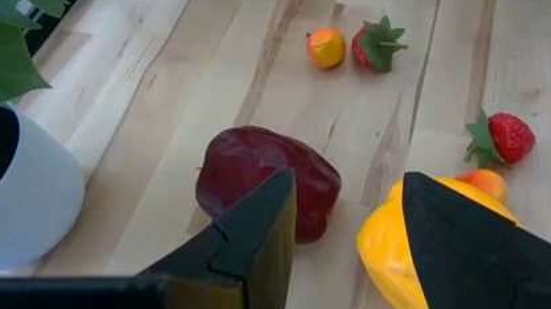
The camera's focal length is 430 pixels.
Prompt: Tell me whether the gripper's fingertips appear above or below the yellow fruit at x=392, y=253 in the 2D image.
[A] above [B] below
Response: A

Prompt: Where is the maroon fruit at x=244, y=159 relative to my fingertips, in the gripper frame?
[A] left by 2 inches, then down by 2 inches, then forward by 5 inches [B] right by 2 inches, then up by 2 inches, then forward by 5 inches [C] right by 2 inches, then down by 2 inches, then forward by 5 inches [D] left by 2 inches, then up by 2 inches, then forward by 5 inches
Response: A

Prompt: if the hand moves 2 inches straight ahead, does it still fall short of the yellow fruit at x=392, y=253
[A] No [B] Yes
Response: B

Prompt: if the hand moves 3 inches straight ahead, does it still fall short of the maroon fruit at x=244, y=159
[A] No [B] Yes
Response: B

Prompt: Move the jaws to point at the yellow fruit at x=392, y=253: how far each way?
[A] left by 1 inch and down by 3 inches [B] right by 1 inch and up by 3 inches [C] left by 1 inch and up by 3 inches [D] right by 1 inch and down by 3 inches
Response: D

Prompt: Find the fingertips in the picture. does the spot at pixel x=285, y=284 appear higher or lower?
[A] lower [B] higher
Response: A

